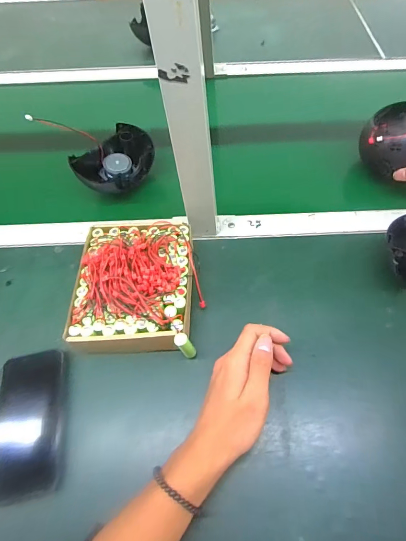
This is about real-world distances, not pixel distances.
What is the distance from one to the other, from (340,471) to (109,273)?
0.330m

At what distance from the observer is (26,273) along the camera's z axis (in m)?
0.514

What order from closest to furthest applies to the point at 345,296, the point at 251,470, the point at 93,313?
the point at 251,470, the point at 93,313, the point at 345,296

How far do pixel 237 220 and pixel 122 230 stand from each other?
0.174 meters

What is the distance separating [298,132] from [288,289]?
50.4 centimetres

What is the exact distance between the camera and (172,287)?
41.7 centimetres

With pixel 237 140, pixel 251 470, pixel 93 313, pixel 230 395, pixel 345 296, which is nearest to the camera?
pixel 230 395

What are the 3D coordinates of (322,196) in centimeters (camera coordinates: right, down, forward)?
(30.8, -19.1, 85.8)

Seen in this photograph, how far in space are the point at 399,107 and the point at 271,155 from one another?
34.7 centimetres

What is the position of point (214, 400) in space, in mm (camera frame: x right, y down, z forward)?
(12, 123, 337)

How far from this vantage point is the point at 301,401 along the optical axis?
40.0 cm

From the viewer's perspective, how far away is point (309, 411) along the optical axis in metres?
0.393

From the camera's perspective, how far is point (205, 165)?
1.315ft

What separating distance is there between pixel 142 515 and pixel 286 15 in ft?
3.499

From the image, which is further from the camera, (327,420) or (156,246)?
(156,246)

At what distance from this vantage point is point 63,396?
42.9 centimetres

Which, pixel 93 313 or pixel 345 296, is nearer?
pixel 93 313

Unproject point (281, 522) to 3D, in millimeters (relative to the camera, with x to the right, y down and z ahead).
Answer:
(78, 244, 344)

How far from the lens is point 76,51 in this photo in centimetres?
96.2

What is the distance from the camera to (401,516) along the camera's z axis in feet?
1.086

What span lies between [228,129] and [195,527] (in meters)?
0.755

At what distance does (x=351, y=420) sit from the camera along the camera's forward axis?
381 mm

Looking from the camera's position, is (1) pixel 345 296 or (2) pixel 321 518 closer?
(2) pixel 321 518
